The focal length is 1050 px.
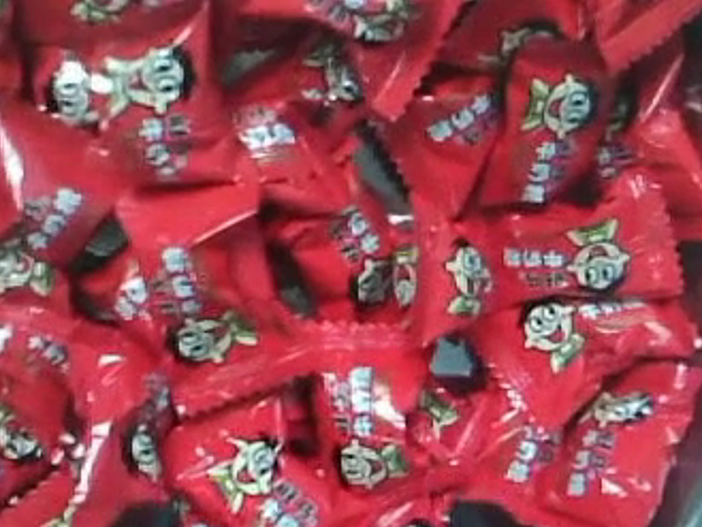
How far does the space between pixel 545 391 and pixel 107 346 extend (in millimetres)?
90

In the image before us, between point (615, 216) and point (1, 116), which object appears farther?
point (615, 216)

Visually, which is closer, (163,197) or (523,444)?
(163,197)

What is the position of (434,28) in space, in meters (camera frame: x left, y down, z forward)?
(-0.016, -0.044, 0.201)

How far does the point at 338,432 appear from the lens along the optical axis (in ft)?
0.685

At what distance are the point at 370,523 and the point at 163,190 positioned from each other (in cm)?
7.7

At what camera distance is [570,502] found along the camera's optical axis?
213 millimetres

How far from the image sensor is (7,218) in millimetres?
193

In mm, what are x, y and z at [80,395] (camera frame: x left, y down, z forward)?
(52, 25, 199)

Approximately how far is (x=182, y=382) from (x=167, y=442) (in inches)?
0.52

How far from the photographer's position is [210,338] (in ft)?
0.651

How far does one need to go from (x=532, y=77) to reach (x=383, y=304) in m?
0.054

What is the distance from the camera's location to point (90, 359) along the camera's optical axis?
0.661 feet

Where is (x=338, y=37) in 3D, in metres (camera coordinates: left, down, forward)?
(0.003, -0.043, 0.203)

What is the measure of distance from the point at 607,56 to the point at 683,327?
0.062m

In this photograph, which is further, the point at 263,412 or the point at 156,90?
the point at 263,412

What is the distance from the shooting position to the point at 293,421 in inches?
8.34

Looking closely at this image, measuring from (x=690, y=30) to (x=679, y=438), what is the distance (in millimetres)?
82

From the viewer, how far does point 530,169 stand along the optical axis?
21.3 cm

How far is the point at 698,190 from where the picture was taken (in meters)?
0.216

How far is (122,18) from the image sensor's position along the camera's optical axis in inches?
7.36
